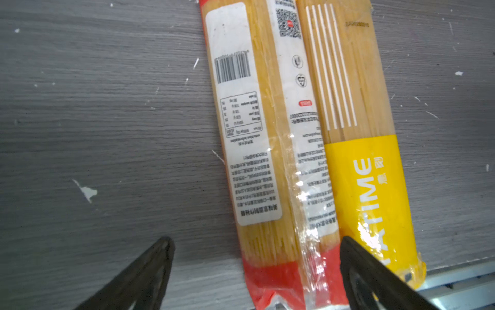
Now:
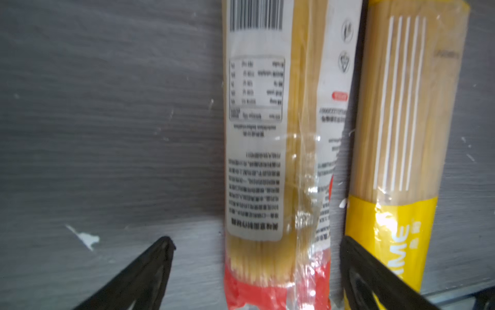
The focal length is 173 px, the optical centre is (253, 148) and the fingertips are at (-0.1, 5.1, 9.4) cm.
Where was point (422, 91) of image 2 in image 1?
[344, 49]
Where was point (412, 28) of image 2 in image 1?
[323, 11]
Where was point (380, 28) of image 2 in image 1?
[302, 15]
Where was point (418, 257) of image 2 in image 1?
[392, 193]
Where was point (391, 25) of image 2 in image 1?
[308, 11]
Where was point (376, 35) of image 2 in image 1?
[300, 21]
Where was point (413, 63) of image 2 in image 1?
[331, 32]
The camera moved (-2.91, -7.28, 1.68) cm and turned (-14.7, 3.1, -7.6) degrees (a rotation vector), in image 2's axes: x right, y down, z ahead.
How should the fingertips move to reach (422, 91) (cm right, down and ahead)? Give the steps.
Match in image 1: (344, 49)
Lens distortion: small
Without the rotation = (344, 49) rotated by (14.7, -3.1, 7.6) degrees = (366, -1)
Disparity in y = -1 − 91 = -92 px
Pixels from centre = -1 − 148 = -149 px
Depth = (focal length × move down − pixels from centre × move ahead) ÷ disparity = (173 × (-7.28) − (-149) × 1.68) ÷ (-92) = (-1259.44 − (-250.32)) ÷ (-92) = -1009.12 ÷ (-92) = 11.0 cm
Right of the camera ≈ 10.7 cm
Down from the camera ≈ -3.4 cm
From the fingertips = (right, down, depth) − fingertips = (10.7, -3.4, 11.0) − (-0.1, 5.1, 9.4) = (10.8, -8.5, 1.6) cm
Between the fingers? no
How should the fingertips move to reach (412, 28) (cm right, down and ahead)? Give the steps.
Match in image 1: (323, 11)
Lens distortion: small, but non-square pixels can throw off triangulation
Depth by eye ≈ 11.1 cm
Right of the camera ≈ 10.2 cm
Down from the camera ≈ -7.2 cm
From the fingertips = (right, down, depth) − fingertips = (10.2, -7.2, 11.1) − (-0.1, 5.1, 9.4) = (10.3, -12.3, 1.7) cm
Between the fingers? no
